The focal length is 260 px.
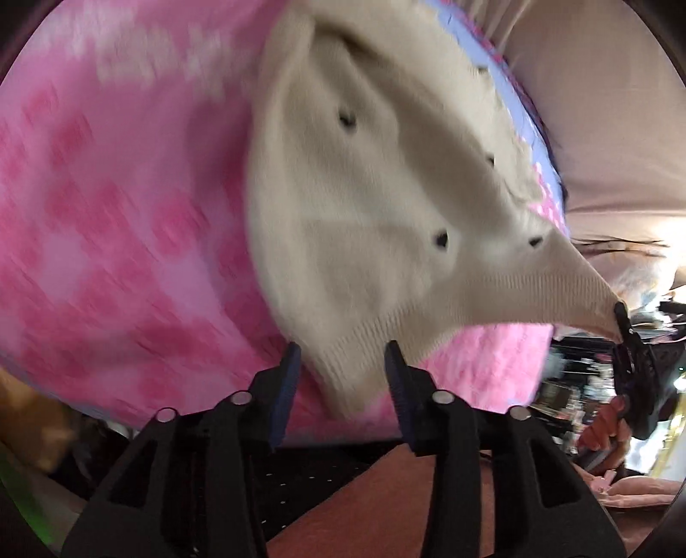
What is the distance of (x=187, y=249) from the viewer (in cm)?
13.4

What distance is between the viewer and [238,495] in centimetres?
4.0

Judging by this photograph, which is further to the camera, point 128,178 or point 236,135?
point 236,135

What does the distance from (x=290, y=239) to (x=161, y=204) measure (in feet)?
0.26

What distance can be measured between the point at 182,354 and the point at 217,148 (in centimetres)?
12.7

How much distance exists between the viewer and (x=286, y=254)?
0.14m

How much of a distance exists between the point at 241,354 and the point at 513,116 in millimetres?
560

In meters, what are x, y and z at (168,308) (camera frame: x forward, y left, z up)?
(0.130, 0.099, -0.017)

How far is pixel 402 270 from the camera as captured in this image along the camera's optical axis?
19.0cm

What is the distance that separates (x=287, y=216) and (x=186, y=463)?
128 mm

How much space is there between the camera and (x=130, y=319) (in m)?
0.12

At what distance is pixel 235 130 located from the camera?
140mm

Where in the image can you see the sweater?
[343,374]

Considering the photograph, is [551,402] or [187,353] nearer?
[187,353]

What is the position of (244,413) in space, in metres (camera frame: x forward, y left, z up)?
(0.068, 0.028, -0.040)

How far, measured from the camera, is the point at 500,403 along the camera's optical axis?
0.37 meters

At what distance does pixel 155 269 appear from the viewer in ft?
0.41

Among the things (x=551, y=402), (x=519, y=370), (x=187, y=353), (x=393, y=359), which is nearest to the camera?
(x=393, y=359)
